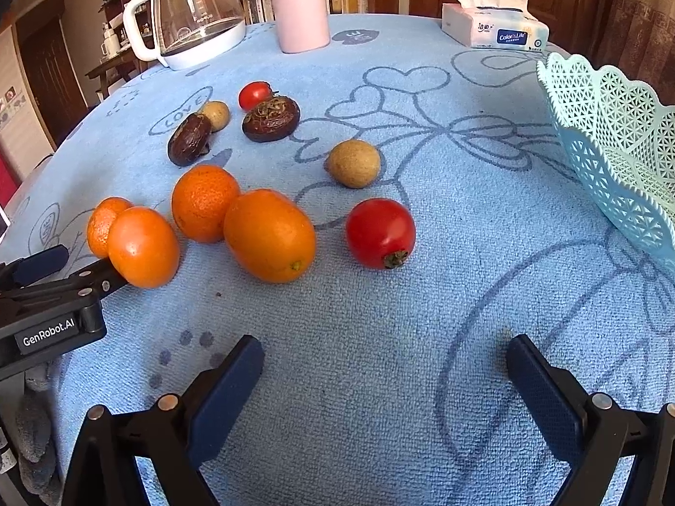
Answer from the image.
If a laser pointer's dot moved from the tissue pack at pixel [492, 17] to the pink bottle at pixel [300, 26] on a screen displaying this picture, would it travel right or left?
left
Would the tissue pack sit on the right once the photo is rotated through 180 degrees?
no
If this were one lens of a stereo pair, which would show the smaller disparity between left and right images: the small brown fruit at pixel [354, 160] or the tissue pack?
the tissue pack
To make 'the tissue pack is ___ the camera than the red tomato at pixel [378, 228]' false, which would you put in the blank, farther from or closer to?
closer to
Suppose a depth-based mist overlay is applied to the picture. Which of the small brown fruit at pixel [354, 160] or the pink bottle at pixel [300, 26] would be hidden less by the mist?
the small brown fruit
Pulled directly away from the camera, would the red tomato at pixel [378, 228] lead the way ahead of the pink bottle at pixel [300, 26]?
no
